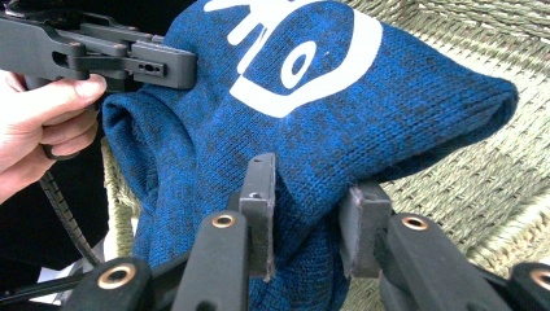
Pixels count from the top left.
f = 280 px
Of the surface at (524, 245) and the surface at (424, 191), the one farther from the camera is the surface at (424, 191).
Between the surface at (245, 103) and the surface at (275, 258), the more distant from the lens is the surface at (245, 103).
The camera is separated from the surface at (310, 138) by 3.3in.
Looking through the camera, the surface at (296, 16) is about 4.3in away.
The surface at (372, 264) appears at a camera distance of 2.9in.
